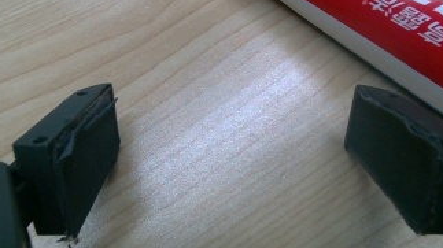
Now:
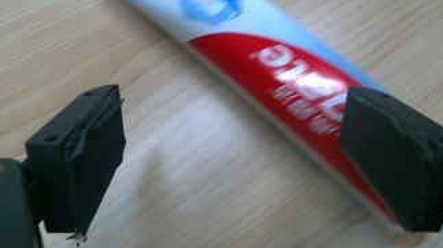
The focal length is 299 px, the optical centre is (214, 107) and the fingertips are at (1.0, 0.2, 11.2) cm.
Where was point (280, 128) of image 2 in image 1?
[368, 56]
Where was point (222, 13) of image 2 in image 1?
out of view
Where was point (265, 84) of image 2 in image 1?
out of view
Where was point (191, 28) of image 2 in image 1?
out of view
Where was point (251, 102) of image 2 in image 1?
[332, 29]
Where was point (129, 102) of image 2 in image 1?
[177, 40]
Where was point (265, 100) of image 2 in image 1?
[356, 19]
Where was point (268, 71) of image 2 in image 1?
out of view
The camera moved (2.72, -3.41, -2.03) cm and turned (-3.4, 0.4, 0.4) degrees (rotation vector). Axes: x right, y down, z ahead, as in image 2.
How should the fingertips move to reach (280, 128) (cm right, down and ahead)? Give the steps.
Same point in image 1: (368, 56)
Lens distortion: small
Without the rotation = (368, 56) rotated by (3.4, -0.4, -0.4) degrees = (367, 37)
Shift in y = 37 − 128 = -91 px
Pixels from centre = 37 − 107 = -70 px
Depth = (focal length × move down − pixels from centre × move ahead) / shift = (299 × (-3.41) − (-70) × (-2.03)) / (-91) = (-1019.59 − 142.1) / (-91) = -1161.69 / (-91) = 12.8 cm
Right of the camera = (x − centre x) × depth / focal length = (280 − 214) × 12.8 / 299 = 2.8 cm
Down from the camera = (y − centre y) × depth / focal length = (128 − 107) × 12.8 / 299 = 0.9 cm
Offset = (right, down, depth) − fingertips = (2.8, 0.9, 12.8) − (1.0, 0.2, 11.2) = (1.8, 0.7, 1.6) cm
If I closed now, would that point be between the fingertips? maybe
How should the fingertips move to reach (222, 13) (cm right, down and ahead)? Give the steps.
Same point in image 1: out of view, so can't triangulate
Estimated depth ≈ 12.6 cm
Right of the camera = (x − centre x) × depth / focal length = (222 − 214) × 12.6 / 299 = 0.3 cm
Down from the camera = (y − centre y) × depth / focal length = (13 − 107) × 12.6 / 299 = -4.0 cm
Offset = (right, down, depth) − fingertips = (0.3, -4.0, 12.6) − (1.0, 0.2, 11.2) = (-0.7, -4.2, 1.4) cm
If I closed now, would that point be between the fingertips? no
